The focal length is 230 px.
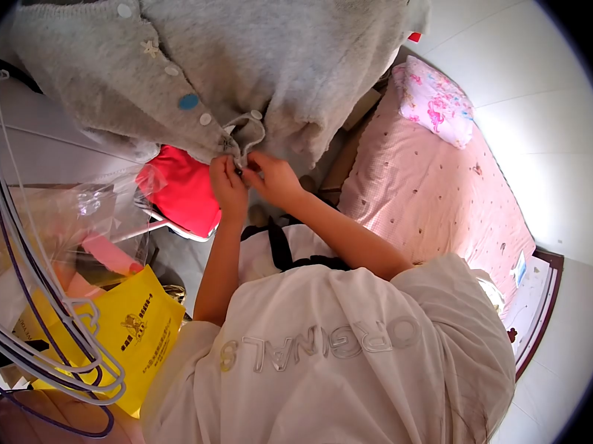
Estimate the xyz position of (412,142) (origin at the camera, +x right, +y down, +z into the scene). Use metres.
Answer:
(0.492, -0.335, 0.823)

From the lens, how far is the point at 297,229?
44.9cm

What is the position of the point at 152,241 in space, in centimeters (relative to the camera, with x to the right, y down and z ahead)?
(-80.5, 10.2, 109.2)

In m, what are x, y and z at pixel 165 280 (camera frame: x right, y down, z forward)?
(-0.748, 0.332, 1.123)

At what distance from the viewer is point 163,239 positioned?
3.708 ft

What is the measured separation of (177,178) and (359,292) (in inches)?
28.90

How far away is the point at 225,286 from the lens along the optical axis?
357mm

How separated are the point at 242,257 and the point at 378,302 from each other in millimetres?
298

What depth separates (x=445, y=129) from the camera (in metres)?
0.80

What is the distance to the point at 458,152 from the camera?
87.9 cm

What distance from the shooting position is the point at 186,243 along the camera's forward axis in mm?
1193

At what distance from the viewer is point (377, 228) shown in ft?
2.64

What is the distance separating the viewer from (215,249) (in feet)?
1.19

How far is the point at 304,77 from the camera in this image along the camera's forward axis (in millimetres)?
225

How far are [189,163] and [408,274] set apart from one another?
2.610 feet
